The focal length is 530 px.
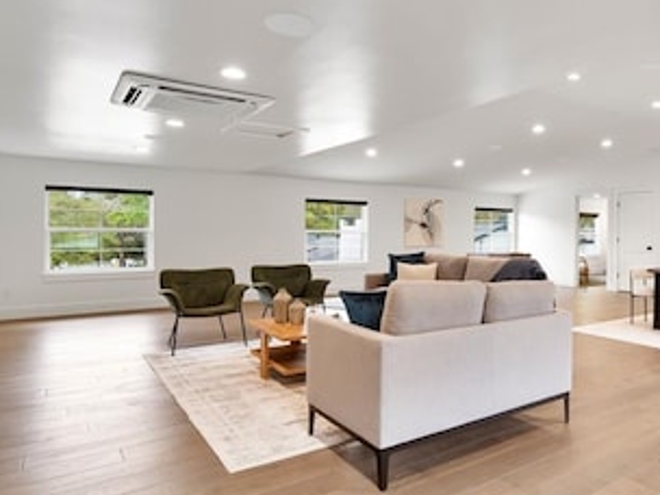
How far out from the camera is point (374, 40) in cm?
289

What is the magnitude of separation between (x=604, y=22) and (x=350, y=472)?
8.35 ft

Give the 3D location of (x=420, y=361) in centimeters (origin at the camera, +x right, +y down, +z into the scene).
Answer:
(46, 55, 257)

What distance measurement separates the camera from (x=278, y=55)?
10.8ft

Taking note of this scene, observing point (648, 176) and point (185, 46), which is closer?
point (185, 46)

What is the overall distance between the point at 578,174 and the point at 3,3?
9732mm

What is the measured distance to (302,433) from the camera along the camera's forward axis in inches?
129

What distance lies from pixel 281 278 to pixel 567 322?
13.8 ft

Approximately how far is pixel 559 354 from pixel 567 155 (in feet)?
22.0

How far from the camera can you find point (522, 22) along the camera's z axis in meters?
2.45

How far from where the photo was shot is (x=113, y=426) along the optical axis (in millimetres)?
3687

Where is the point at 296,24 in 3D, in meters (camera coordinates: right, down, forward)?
(-0.12, -1.11, 2.78)

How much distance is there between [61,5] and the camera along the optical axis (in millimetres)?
2782

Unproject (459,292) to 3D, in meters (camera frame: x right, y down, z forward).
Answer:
(0.71, 0.24, 2.78)

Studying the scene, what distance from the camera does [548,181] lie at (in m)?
10.8

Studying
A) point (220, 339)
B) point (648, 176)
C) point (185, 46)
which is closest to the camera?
point (185, 46)

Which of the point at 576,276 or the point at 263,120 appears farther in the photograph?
the point at 576,276

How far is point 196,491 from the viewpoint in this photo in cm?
269

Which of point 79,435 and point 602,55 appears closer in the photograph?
point 602,55

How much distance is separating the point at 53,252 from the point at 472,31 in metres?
7.64

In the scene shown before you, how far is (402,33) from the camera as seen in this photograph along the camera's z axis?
2748 millimetres

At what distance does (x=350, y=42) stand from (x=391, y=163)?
21.0ft

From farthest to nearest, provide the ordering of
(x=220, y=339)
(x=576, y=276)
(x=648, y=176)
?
(x=576, y=276) → (x=648, y=176) → (x=220, y=339)
